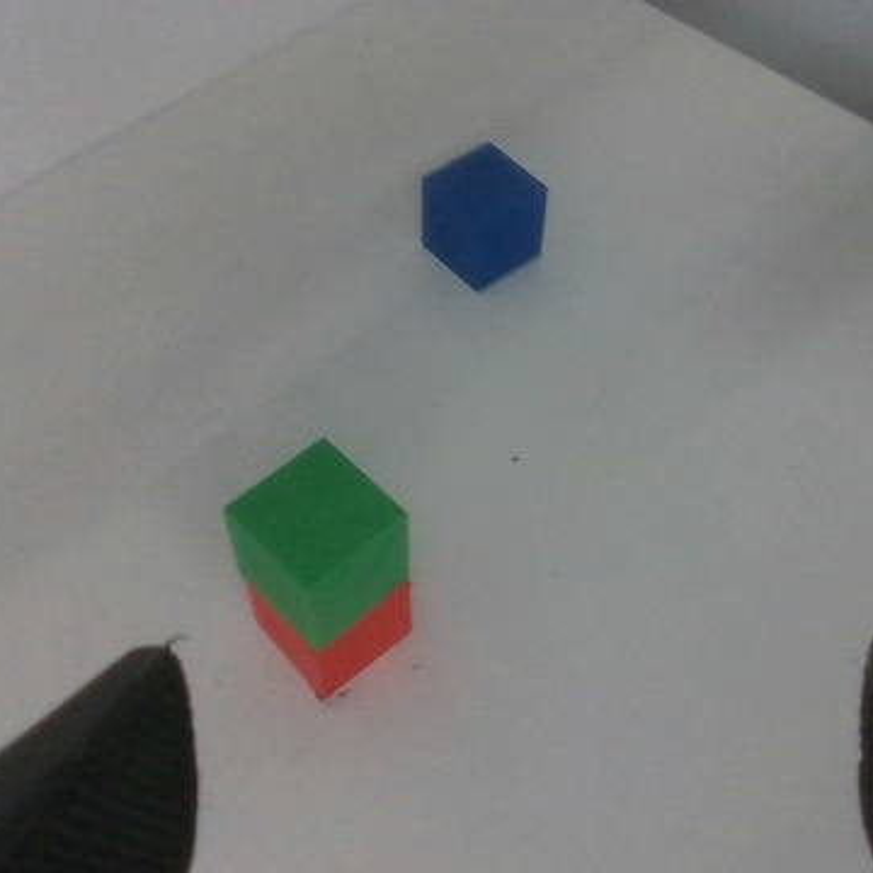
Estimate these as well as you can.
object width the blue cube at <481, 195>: 3 in
